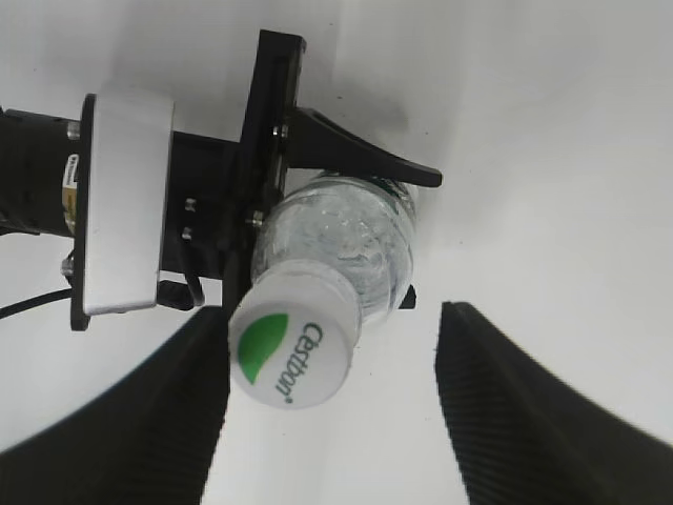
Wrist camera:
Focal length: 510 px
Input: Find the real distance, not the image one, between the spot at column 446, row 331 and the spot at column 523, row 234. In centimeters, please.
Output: From the spot at column 446, row 331 to the spot at column 523, row 234 it is 18.2 centimetres.
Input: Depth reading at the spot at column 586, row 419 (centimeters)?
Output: Looking through the camera, the spot at column 586, row 419 is about 7.4 centimetres away.
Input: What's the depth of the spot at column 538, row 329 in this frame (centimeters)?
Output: The image puts the spot at column 538, row 329 at a depth of 28.7 centimetres.
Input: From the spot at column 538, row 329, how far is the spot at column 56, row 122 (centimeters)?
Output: The spot at column 56, row 122 lies at a distance from the spot at column 538, row 329 of about 26.1 centimetres.
